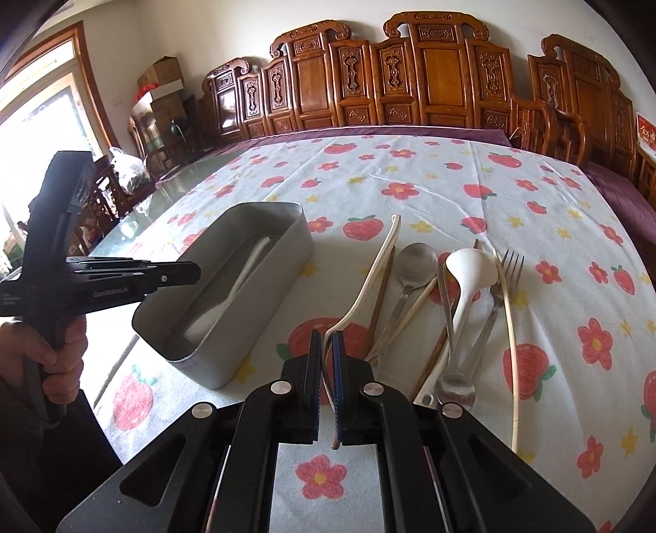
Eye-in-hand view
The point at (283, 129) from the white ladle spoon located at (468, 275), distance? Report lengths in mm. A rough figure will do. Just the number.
1520
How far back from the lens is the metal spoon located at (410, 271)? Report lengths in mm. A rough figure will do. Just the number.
237
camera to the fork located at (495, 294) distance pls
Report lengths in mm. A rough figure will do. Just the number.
195
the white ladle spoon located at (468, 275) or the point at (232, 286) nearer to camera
white ladle spoon located at (468, 275)
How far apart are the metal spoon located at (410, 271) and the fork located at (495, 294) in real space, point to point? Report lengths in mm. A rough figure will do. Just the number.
87
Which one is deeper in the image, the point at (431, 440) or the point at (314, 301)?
point at (314, 301)
